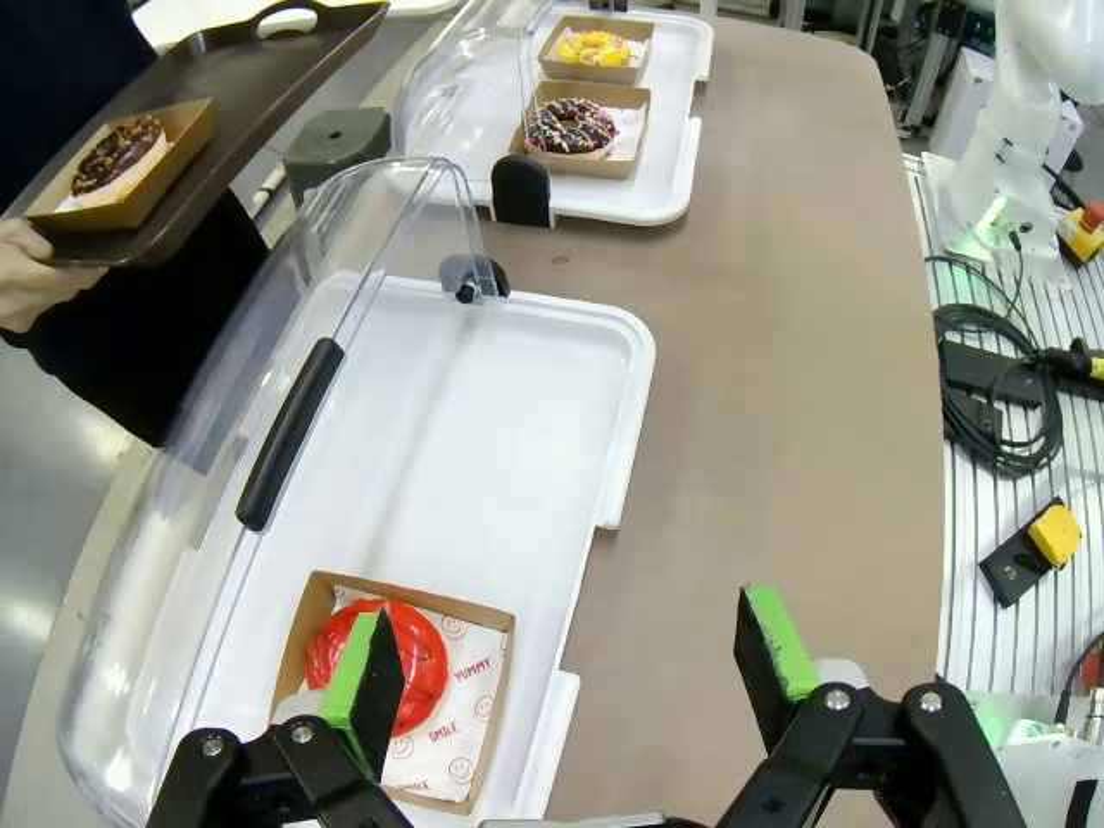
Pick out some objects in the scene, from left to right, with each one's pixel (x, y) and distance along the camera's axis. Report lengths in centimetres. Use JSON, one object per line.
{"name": "clear plastic dome lid", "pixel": [147, 670], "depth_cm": 23.1}
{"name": "brown cardboard box", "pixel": [318, 601], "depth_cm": 38.9}
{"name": "red frosted donut", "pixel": [423, 654], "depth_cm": 35.9}
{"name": "clear plastic dome lid", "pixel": [439, 144], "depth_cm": 62.0}
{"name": "white plastic tray", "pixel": [476, 454], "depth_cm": 46.1}
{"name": "white plastic tray", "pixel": [482, 130], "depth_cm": 65.3}
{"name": "chocolate donut with sprinkles", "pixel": [570, 125], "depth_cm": 59.5}
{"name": "brown cardboard box", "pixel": [602, 94], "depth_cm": 64.6}
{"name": "brown cardboard box", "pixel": [627, 28], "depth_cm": 73.6}
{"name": "yellow and black device", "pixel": [1046, 542], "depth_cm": 50.1}
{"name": "yellow and black device", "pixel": [1078, 363], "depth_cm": 59.4}

